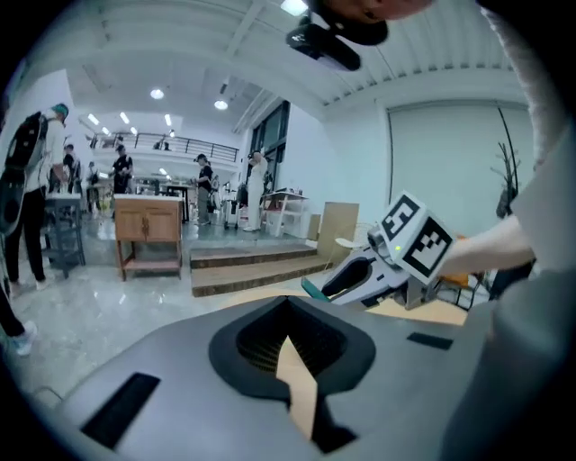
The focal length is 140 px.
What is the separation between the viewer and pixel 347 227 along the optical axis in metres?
1.969

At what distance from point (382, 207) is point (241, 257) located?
6.195ft

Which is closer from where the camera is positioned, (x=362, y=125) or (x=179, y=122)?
(x=362, y=125)

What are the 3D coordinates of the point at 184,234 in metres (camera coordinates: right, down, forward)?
(-1.444, 0.057, 1.690)

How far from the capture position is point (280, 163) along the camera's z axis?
412.2 centimetres

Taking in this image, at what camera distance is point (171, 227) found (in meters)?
0.979

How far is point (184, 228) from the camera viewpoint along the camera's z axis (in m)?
2.021

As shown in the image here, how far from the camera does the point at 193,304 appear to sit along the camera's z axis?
0.857m

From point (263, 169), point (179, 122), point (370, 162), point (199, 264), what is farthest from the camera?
point (179, 122)

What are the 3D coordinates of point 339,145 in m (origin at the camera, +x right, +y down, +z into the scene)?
(0.922, -1.477, 2.058)

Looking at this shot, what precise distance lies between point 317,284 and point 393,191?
165.6cm

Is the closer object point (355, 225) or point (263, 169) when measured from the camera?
point (355, 225)

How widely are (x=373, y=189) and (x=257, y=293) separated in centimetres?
196.5

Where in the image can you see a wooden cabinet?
[148, 220]

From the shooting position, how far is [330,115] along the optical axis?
214.2 centimetres

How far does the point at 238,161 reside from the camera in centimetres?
516.4

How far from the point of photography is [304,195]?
9.054ft

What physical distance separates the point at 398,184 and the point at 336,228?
3.719 ft
